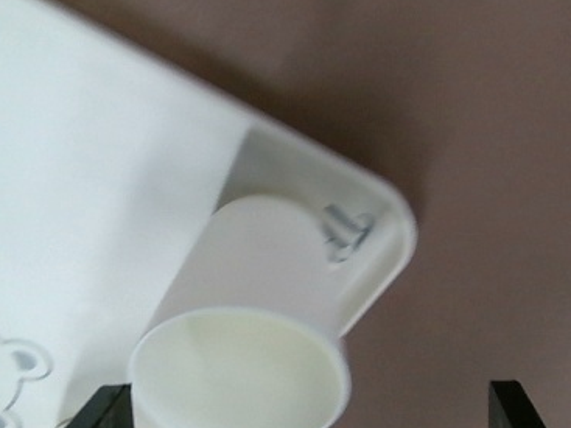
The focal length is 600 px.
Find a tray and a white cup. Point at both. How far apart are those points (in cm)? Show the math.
Tray: at (52, 168), depth ~ 26.1 cm
White cup: at (241, 372), depth ~ 21.9 cm
Gap in the image plane ~ 11.7 cm
Depth gap = 26.1 - 21.9 = 4.2 cm
Total distance = sqrt(gap in the image plane**2 + depth gap**2) = sqrt(11.7**2 + 4.2**2) = 12.4 cm
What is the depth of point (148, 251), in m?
0.283
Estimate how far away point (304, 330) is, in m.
0.191
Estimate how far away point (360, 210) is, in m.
0.268
